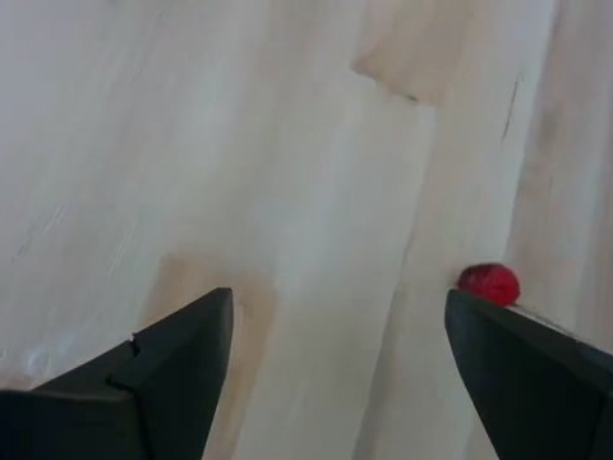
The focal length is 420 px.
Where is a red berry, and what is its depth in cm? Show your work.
Pixel: (488, 280)
Opposite edges: (465, 270), (519, 293)
Size in the image = √((519 − 465)² + (293 − 270)²) = 59 px
Real size ≈ 2.2 cm
Distance = focal length × real size ÷ size in the image = 420 × 2.2 ÷ 59 = 15.7 cm
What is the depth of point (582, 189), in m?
0.193
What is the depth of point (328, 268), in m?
0.157
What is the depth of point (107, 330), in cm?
13.6
